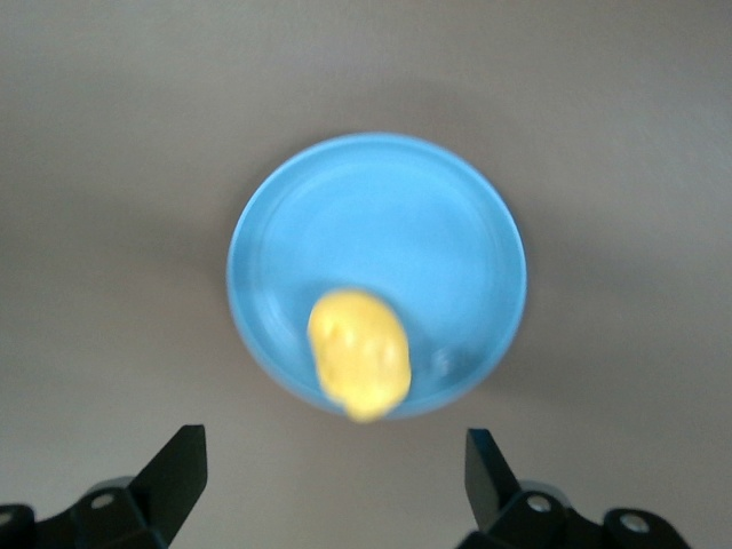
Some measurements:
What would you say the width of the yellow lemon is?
About 2.5 in
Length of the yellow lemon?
About 3.7 in
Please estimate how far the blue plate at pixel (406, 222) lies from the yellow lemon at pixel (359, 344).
About 3.4 in
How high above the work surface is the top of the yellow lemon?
About 1.7 in
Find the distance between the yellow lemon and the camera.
About 11.3 in
